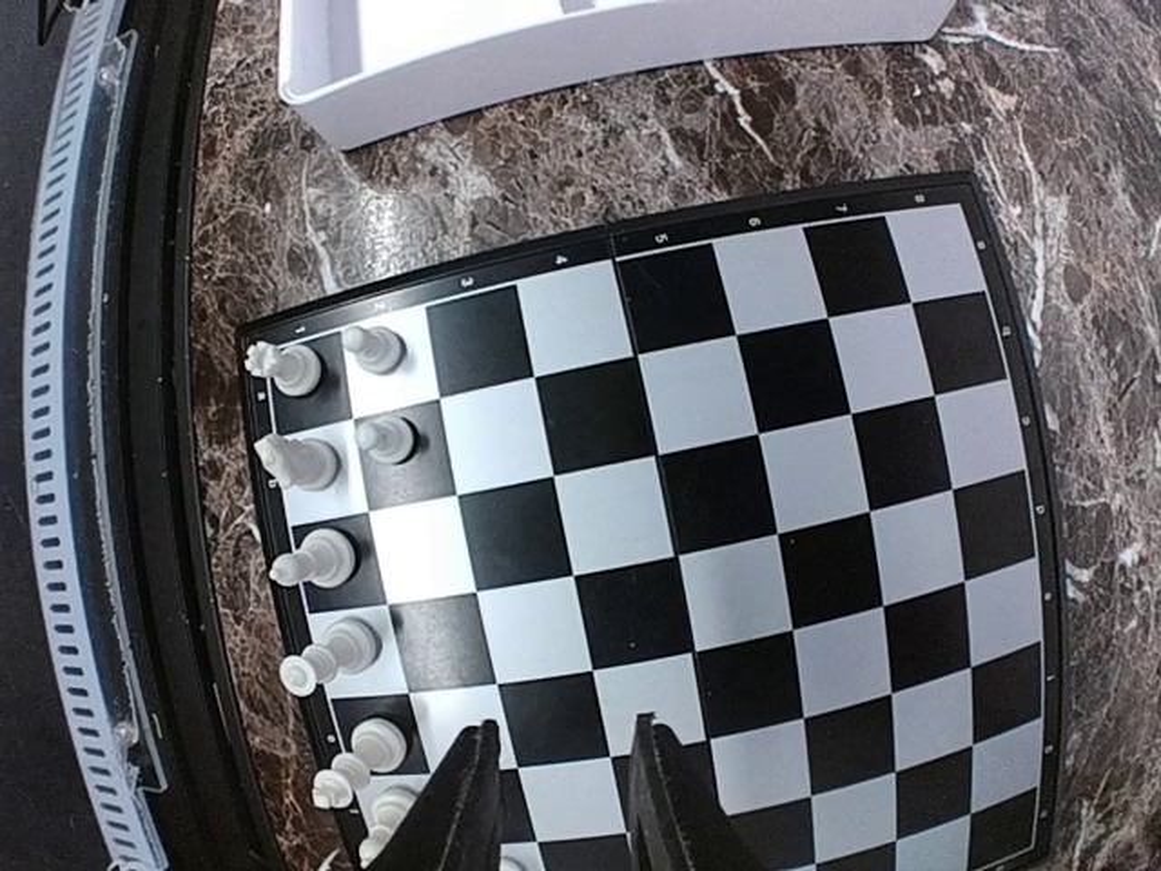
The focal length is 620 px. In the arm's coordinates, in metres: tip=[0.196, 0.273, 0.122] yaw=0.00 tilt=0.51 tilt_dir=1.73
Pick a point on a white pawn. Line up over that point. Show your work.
White pawn: at (349, 652)
Going straight down, the gripper lands at: (594, 621)
Offset right in the picture ≈ -0.079 m
Offset up in the picture ≈ -0.012 m
Picture right, in the arm's axes = (cos(yaw), sin(yaw)) = (cos(0.00), sin(0.00)) = (1.000, 0.000)
Picture up, in the arm's axes = (-sin(yaw), cos(yaw)) = (0.000, 1.000)
Move = offset right × picture right + offset up × picture up = -0.079 × (1.000, 0.000) + (-0.012) × (0.000, 1.000) = (-0.079, -0.012) m
Goal = tip + move = (0.196, 0.273) + (-0.079, -0.012) = (0.117, 0.261) m
Length of the move = √((-0.079)² + (-0.012)²) = 0.080 m
Lined up already (within 0.02 m)? 0.080 ≥ 0.02, so no
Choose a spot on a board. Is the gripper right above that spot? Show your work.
Board: at (722, 489)
Going straight down, the gripper lands at: (594, 621)
Offset right in the picture ≈ 0.039 m
Offset up in the picture ≈ 0.041 m
Picture right, in the arm's axes = (cos(yaw), sin(yaw)) = (cos(0.00), sin(0.00)) = (1.000, 0.000)
Picture up, in the arm's axes = (-sin(yaw), cos(yaw)) = (0.000, 1.000)
Move = offset right × picture right + offset up × picture up = 0.039 × (1.000, 0.000) + 0.041 × (0.000, 1.000) = (0.039, 0.041) m
Goal = tip + move = (0.196, 0.273) + (0.039, 0.041) = (0.235, 0.314) m
Length of the move = √(0.039² + 0.041²) = 0.057 m
Lined up (within 0.02 m)? 0.057 ≥ 0.02, so no
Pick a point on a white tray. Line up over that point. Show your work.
White tray: at (372, 71)
Going straight down, the gripper lands at: (594, 621)
Offset right in the picture ≈ -0.072 m
Offset up in the picture ≈ 0.182 m
Picture right, in the arm's axes = (cos(yaw), sin(yaw)) = (cos(0.00), sin(0.00)) = (1.000, 0.000)
Picture up, in the arm's axes = (-sin(yaw), cos(yaw)) = (0.000, 1.000)
Move = offset right × picture right + offset up × picture up = -0.072 × (1.000, 0.000) + 0.182 × (0.000, 1.000) = (-0.072, 0.182) m
Goal = tip + move = (0.196, 0.273) + (-0.072, 0.182) = (0.124, 0.455) m
Length of the move = √((-0.072)² + 0.182²) = 0.196 m
Lined up already (within 0.02 m)? 0.196 ≥ 0.02, so no
